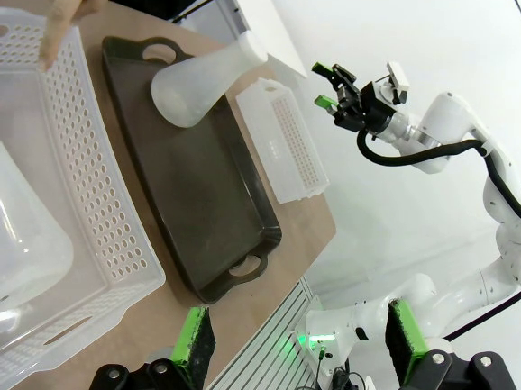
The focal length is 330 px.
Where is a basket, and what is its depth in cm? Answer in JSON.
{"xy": [267, 104], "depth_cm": 67.1}
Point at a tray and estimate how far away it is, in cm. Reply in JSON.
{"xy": [211, 205], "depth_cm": 50.0}
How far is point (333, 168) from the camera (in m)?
1.735
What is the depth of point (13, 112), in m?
0.233
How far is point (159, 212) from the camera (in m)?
0.377
